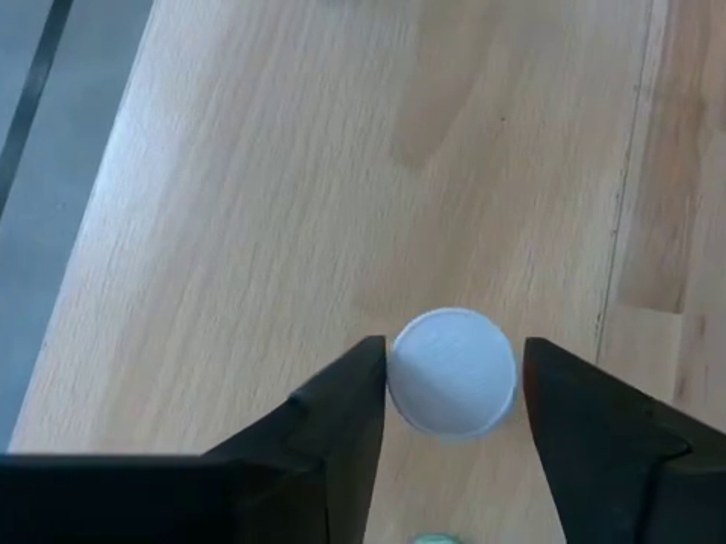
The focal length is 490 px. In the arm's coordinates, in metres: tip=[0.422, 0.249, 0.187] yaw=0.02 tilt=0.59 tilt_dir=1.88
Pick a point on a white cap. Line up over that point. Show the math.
White cap: pixel (451, 370)
Spot straight below the gripper: (464, 361)
Error right in the picture ≈ -0.001 m
Error up in the picture ≈ -0.003 m
Picture right, in the arm's axes = (cos(yaw), sin(yaw)) = (cos(0.02), sin(0.02)) = (1.000, 0.020)
Picture up, in the arm's axes = (-sin(yaw), cos(yaw)) = (-0.020, 1.000)
Move = error right · picture right + error up · picture up = -0.001 · (1.000, 0.020) + (-0.003) · (-0.020, 1.000) = (-0.001, -0.003) m
Target = tip + move = (0.422, 0.249) + (-0.001, -0.003) = (0.421, 0.246) m
Distance to move = √((-0.001)² + (-0.003)²) = 0.003 m
Already lined up (within 0.02 m)? 0.003 < 0.02, so yes
